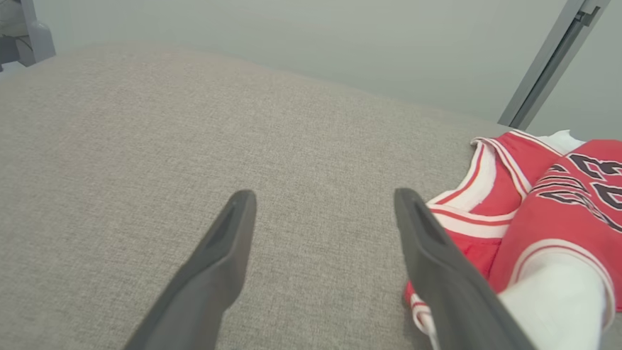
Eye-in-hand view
more remote of the point at [462, 10] and the point at [467, 310] = the point at [462, 10]
depth reading for the point at [609, 75] = 0.625 m
the point at [466, 98] depth from viewpoint = 0.688 m
the point at [279, 177] range from camera = 0.247 m
the point at [503, 69] depth (from camera) = 0.644 m
camera-to-point at [94, 198] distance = 0.211 m
spatial distance the point at [94, 198] to the point at [466, 98] = 0.672 m
